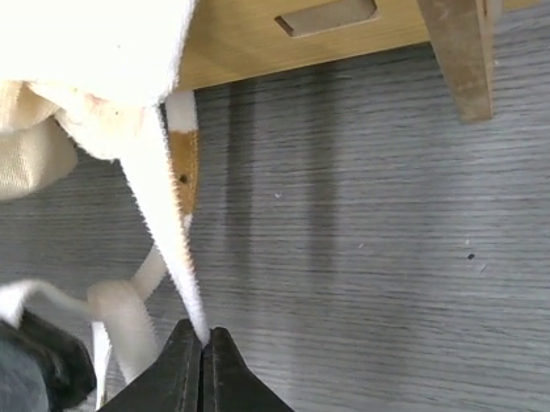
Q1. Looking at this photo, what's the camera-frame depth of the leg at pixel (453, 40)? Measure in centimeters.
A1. 10.4 cm.

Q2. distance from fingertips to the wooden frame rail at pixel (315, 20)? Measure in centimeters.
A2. 8.7 cm.

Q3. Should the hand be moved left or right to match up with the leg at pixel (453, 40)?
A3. Right.

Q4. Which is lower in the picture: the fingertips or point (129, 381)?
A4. Point (129, 381).

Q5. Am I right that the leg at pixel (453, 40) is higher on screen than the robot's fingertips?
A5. Yes.

